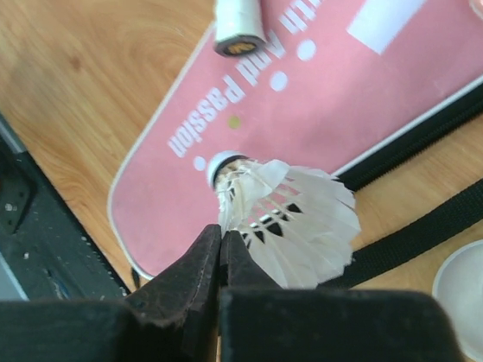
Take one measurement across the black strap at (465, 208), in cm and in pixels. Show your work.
Actual span: about 1.5 cm
Endpoints: (458, 195), (474, 223)
Apparent span = sqrt((474 - 458)^2 + (223 - 195)^2) = 32 px
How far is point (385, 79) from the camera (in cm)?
19.3
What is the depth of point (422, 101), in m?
0.18
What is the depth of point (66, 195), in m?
0.36
